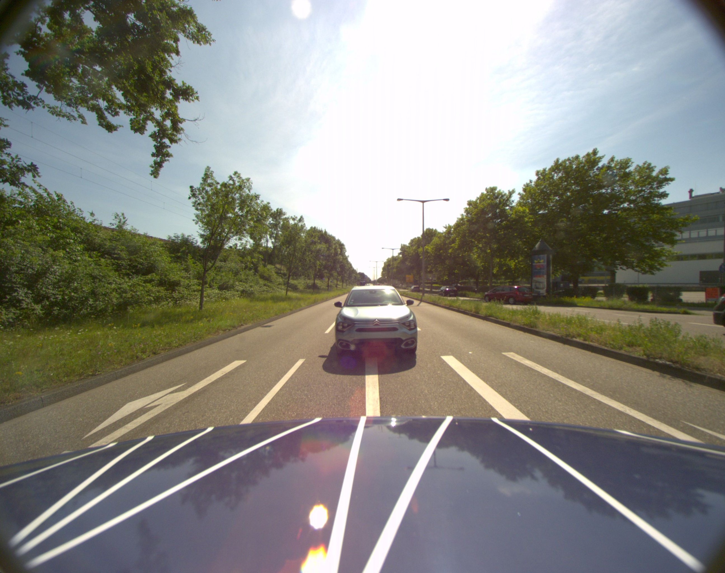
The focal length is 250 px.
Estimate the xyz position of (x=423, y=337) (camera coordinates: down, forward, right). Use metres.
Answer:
(1.51, 8.06, 1.87)

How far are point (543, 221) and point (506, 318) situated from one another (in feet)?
81.8

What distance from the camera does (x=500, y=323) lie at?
9120mm

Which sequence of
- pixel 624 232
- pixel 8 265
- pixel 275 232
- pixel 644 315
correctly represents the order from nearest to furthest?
pixel 8 265
pixel 644 315
pixel 624 232
pixel 275 232

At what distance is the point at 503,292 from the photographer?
2077 centimetres

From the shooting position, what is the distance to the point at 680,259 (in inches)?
2376

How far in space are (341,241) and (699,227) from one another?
103 meters

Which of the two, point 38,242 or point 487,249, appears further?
point 487,249

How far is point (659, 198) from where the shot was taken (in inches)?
894

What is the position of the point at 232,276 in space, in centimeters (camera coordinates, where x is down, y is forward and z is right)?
(-120, 2390, -1239)

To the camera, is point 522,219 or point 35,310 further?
point 522,219

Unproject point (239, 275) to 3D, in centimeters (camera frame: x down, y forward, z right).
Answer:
(-135, 2508, -1222)

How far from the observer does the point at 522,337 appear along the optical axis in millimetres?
7442

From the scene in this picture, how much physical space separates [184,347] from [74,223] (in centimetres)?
1382

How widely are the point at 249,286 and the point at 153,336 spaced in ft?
54.0

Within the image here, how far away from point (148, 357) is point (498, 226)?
32455 millimetres

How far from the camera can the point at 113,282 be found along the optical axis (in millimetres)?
12927

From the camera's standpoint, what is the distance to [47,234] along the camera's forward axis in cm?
1113

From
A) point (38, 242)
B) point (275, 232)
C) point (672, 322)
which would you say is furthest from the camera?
point (275, 232)

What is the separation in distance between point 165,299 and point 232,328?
26.3 ft

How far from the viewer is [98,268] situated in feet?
43.2

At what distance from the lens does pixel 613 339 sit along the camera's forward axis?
5.65m
